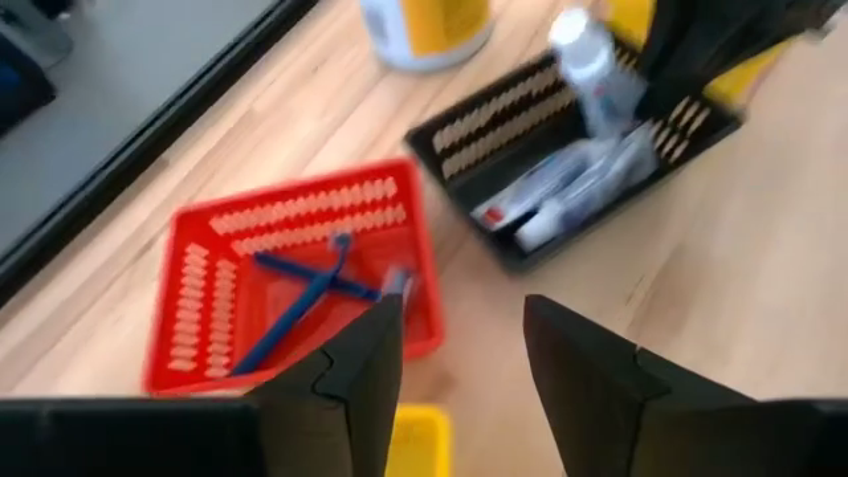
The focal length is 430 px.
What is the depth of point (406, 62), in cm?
34.8
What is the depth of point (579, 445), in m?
0.08
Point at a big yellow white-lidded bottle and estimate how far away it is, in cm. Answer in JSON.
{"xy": [428, 32], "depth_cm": 32.2}
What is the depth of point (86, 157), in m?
1.68
